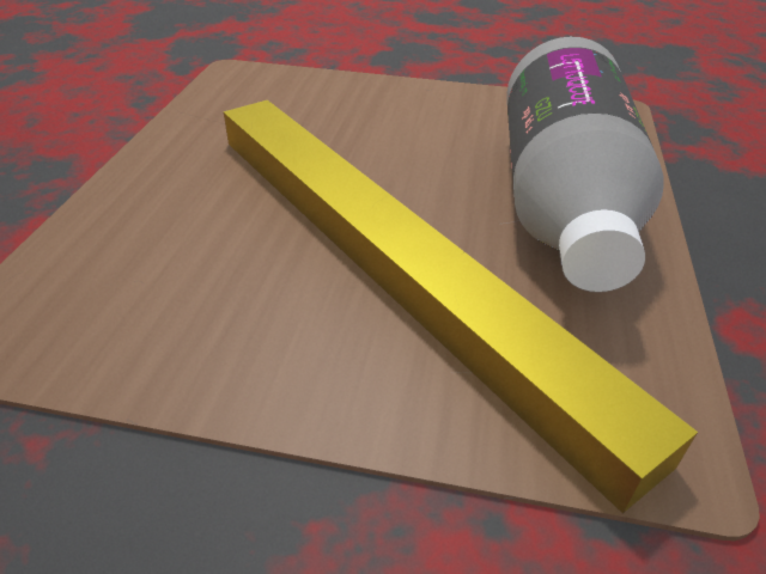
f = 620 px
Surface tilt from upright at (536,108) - 42°
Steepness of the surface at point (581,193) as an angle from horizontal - 42°
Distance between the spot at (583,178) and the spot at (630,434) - 10 cm
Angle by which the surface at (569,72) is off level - 15°
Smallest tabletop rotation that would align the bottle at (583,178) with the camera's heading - 6°
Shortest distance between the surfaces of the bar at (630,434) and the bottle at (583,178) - 2 cm
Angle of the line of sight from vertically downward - 48°
